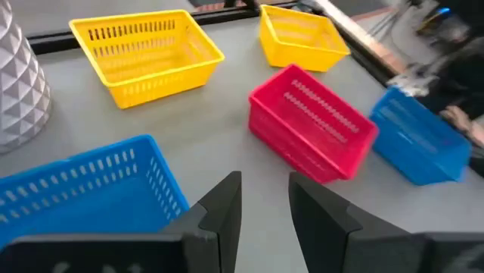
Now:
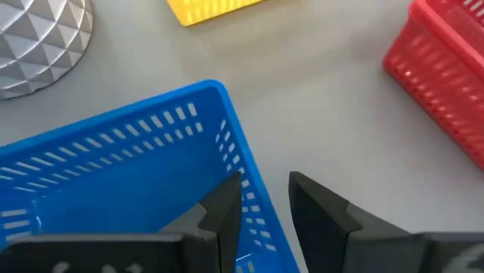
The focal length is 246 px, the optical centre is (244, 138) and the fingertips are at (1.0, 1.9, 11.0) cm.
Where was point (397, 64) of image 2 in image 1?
[257, 129]
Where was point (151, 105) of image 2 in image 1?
[102, 150]
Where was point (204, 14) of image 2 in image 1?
[135, 102]
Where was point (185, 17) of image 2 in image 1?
[122, 103]
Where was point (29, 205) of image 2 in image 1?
out of view
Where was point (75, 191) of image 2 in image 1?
[36, 222]
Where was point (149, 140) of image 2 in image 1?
[99, 178]
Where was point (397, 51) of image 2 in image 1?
[253, 122]
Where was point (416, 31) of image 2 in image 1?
[258, 111]
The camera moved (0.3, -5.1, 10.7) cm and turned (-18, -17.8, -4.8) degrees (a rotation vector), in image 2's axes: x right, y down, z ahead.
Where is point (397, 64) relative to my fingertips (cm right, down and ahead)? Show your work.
Same point in image 1: (257, 129)
Lens distortion: small
Without the rotation = (257, 129) rotated by (18, 17.8, 4.8) degrees = (346, 49)
Disparity in x = 346 - 397 = -51 px
Pixels from centre = 346 - 244 = 102 px
Depth = (focal length * move right - pixels from centre * move ahead) / disparity = (246 * 0.3 - 102 * 10.7) / (-51) = (73.8 - 1091.4) / (-51) = -1017.6 / (-51) = 20.0 cm
Right of the camera: about 12.6 cm
Down from the camera: about -6.1 cm
From the fingertips = (right, down, depth) - fingertips = (12.6, -6.1, 20.0) - (1.0, 1.9, 11.0) = (11.6, -8.0, 9.0) cm
Between the fingers? no
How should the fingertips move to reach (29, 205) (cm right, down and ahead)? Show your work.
Same point in image 1: out of view, so can't triangulate
Depth by eye: about 16.6 cm
Right of the camera: about -14.7 cm
Down from the camera: about 4.5 cm
From the fingertips = (right, down, depth) - fingertips = (-14.7, 4.5, 16.6) - (1.0, 1.9, 11.0) = (-15.7, 2.6, 5.6) cm
Between the fingers? no
